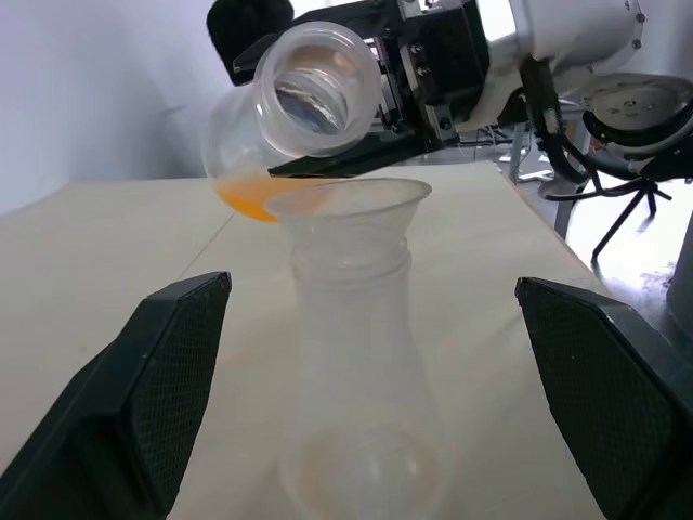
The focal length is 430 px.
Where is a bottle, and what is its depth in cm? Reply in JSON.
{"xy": [297, 91], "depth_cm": 17.1}
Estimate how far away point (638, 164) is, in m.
0.294
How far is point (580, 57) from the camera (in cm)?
19.3
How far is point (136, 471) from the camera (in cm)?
6.0
